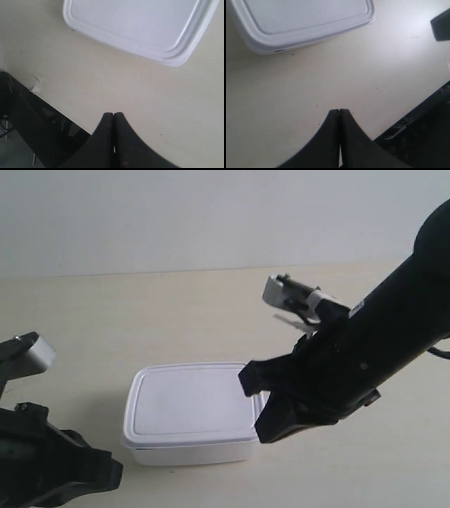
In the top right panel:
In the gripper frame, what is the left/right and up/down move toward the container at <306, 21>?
Left by 1.5in / up by 2.4in.
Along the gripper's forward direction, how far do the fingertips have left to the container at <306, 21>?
Approx. 4.5in.
